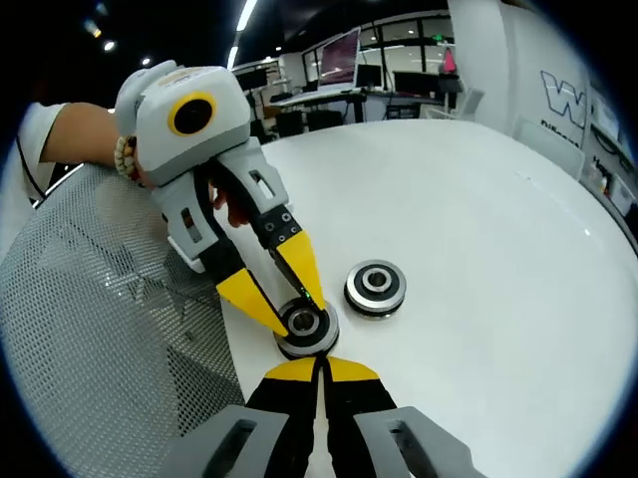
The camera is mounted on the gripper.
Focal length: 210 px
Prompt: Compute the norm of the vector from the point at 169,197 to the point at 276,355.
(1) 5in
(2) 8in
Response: 1

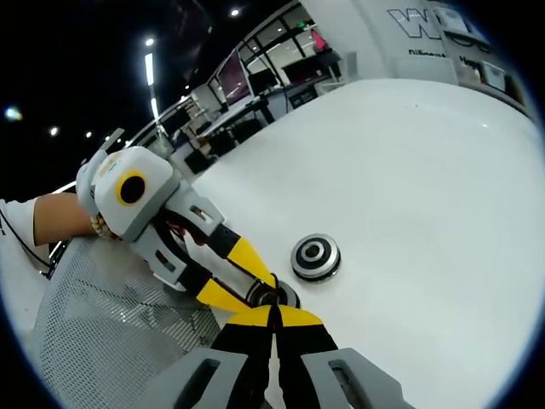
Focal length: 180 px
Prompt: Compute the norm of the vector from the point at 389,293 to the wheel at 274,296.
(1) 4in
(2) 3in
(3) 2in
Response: 1

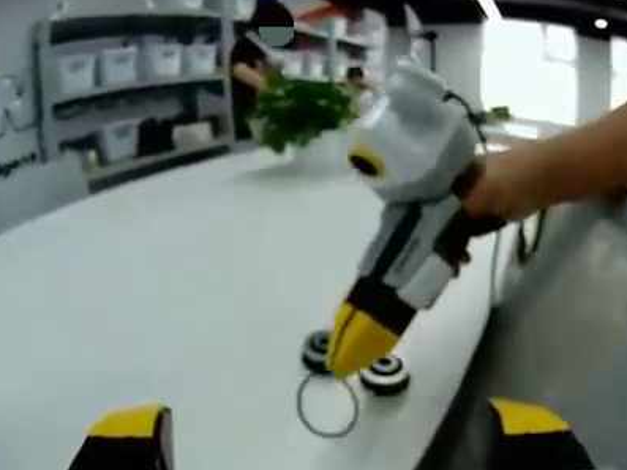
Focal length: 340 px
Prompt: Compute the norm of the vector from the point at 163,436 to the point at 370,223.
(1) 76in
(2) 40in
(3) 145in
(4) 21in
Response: 4

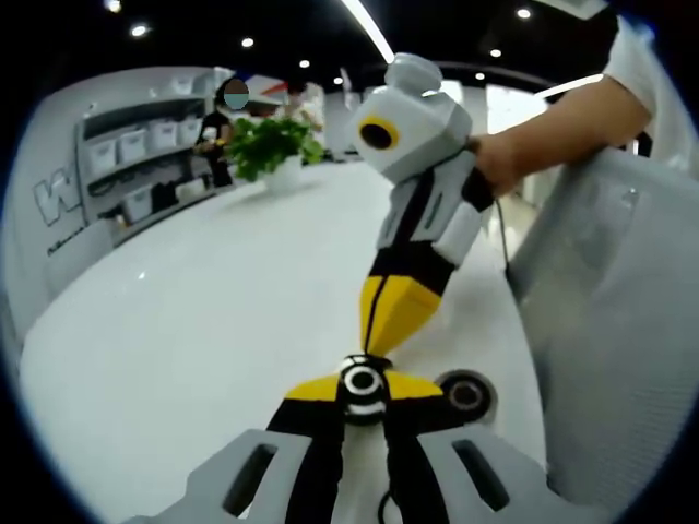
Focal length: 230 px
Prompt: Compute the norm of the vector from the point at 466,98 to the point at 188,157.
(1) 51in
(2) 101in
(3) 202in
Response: 3

